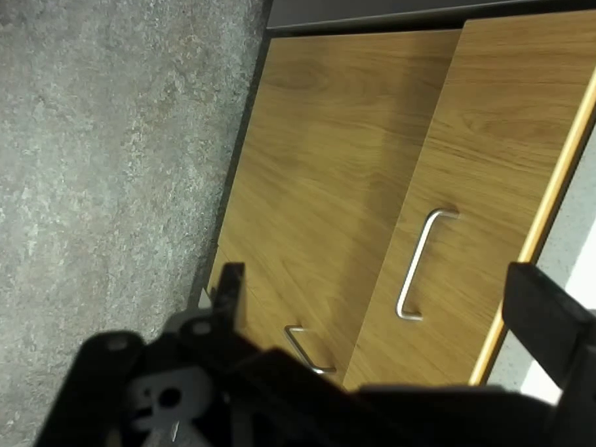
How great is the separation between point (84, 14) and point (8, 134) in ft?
0.925

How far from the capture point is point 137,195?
3.518 feet

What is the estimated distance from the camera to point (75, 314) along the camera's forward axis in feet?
3.619

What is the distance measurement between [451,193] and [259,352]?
0.365 meters

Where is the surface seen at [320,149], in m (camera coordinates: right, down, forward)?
(0.033, -0.110, 0.715)

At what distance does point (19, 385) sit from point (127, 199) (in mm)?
510

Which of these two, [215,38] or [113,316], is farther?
[113,316]

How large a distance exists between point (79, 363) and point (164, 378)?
0.77 inches

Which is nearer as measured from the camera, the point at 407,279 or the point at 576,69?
the point at 576,69

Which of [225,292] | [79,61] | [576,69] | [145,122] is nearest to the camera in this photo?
[225,292]

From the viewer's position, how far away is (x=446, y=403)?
0.309 feet

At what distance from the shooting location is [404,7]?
55.9cm

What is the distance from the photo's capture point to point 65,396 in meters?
0.091

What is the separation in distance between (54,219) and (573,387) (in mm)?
1092

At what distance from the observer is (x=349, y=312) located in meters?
0.579

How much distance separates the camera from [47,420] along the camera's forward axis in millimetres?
86

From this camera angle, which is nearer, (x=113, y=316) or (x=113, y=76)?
(x=113, y=76)

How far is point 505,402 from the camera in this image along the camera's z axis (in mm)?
95

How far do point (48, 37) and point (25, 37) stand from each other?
40 mm

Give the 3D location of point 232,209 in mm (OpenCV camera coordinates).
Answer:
(-141, -30, 1023)

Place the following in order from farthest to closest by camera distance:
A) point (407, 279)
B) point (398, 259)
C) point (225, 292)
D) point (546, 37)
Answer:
1. point (398, 259)
2. point (407, 279)
3. point (546, 37)
4. point (225, 292)

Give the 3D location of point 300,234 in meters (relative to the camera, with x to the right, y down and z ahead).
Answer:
(0.003, 0.017, 0.727)

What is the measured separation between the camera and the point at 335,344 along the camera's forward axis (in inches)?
23.52
